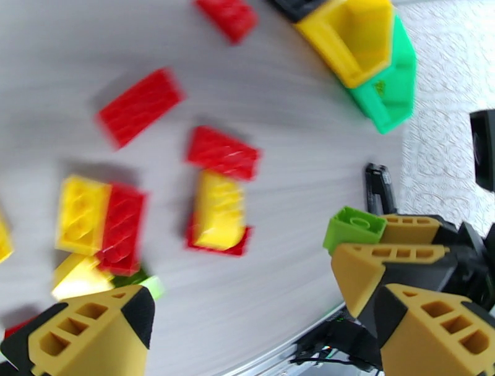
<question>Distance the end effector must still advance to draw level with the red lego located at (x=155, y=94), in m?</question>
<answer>Approximately 0.121 meters.</answer>
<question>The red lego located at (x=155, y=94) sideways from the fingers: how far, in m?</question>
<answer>0.073 meters left.</answer>
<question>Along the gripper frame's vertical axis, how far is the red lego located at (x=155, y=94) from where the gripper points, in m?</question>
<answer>0.063 meters up.</answer>
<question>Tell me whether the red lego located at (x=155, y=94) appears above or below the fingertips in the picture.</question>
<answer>Above.</answer>
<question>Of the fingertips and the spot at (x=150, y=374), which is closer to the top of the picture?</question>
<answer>The fingertips.</answer>
